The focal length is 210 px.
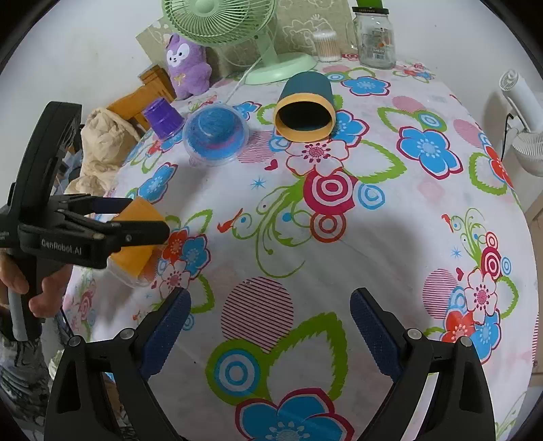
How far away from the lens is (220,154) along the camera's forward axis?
0.251 m

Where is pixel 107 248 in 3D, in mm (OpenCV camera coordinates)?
(-104, 10, 104)

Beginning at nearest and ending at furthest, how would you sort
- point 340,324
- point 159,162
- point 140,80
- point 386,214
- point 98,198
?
point 340,324, point 386,214, point 98,198, point 159,162, point 140,80

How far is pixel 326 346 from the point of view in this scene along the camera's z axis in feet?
0.403

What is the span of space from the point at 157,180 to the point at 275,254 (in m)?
0.241

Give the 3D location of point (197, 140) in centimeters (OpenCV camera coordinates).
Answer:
(-9.2, -11.7, 23.6)

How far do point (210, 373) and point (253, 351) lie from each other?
0.142 feet

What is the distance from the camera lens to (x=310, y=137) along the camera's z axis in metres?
0.219

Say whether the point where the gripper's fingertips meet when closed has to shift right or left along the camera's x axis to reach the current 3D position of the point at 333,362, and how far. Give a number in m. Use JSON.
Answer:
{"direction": "right", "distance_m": 0.041}

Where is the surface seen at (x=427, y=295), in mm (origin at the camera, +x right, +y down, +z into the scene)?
(112, 45, 113)

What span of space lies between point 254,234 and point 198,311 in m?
0.085

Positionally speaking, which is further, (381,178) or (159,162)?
(159,162)

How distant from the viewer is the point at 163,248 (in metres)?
0.214

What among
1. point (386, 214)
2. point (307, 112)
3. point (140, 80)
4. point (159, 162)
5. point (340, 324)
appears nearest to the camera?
point (340, 324)

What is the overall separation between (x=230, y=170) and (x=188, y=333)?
182 mm

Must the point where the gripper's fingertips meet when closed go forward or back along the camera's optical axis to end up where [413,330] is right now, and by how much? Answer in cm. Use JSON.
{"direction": "back", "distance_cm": 6.4}

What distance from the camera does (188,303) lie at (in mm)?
109

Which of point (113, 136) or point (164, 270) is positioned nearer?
point (164, 270)

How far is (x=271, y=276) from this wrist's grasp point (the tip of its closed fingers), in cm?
3.1

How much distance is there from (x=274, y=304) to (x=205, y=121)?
225 millimetres

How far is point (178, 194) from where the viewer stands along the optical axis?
252mm

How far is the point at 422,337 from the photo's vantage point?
0.060 meters

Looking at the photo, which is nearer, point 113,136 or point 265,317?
point 265,317

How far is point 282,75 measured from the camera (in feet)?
1.095

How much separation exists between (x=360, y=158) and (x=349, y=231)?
0.084 m

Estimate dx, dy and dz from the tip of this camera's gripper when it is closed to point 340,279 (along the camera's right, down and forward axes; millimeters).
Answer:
(50, -2, 13)

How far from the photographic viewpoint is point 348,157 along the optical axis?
7.54 inches
